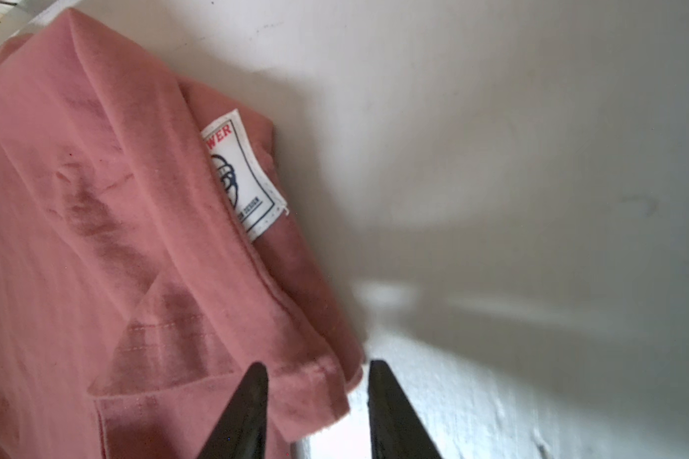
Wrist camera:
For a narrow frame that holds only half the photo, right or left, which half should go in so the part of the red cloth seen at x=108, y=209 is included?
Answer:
Left
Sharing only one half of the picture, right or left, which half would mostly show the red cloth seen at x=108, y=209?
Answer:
Left
